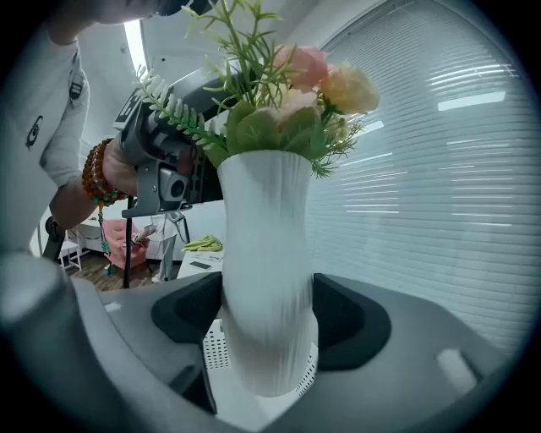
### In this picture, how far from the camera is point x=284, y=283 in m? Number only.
0.068

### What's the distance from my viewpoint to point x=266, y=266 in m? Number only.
0.069

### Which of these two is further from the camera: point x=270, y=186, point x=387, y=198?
point x=387, y=198

